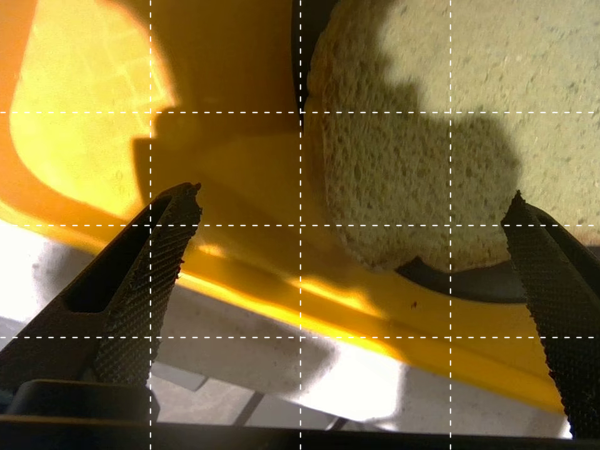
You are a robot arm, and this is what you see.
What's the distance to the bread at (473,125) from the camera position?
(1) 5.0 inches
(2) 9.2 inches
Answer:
(1)
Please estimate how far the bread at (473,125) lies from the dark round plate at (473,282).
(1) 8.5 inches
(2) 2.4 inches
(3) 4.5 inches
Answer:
(2)
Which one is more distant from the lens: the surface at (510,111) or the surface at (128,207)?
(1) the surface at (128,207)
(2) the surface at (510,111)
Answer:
(1)
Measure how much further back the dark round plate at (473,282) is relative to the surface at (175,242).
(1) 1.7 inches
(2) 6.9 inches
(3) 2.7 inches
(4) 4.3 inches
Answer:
(1)
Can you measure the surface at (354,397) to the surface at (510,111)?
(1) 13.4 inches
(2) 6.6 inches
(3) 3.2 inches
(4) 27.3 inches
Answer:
(2)
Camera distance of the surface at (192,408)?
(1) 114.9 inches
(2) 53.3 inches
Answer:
(2)
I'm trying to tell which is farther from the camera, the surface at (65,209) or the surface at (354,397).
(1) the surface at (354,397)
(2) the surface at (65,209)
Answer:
(1)
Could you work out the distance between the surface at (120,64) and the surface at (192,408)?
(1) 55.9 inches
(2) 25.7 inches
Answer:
(1)
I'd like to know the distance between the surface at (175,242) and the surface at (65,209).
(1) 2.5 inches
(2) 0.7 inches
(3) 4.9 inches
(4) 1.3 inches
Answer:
(1)
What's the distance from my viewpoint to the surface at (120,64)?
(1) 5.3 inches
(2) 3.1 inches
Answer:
(1)
